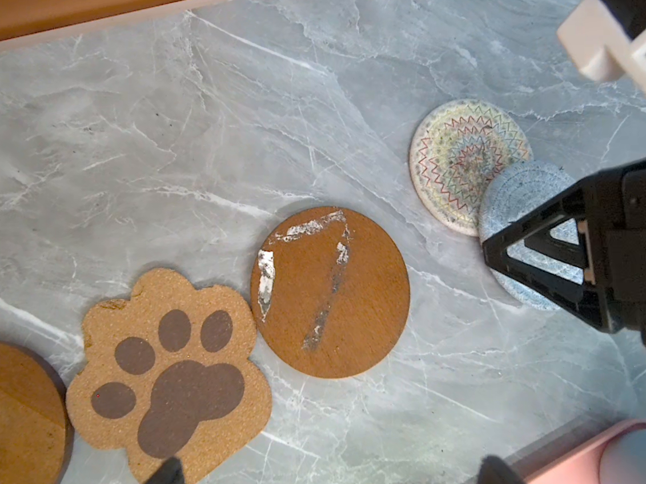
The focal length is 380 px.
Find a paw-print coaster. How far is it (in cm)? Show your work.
Location: (170, 392)
Endpoints: (110, 300), (229, 455)
Span in pixels = √((229 − 110)² + (455 − 300)²) = 195 px
True span ≈ 11.8 cm
Distance = focal length × true span / span in pixels = 380 × 11.8 / 195 = 23.0 cm
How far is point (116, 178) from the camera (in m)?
0.27
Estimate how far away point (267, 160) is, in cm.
28.3
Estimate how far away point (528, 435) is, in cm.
27.1
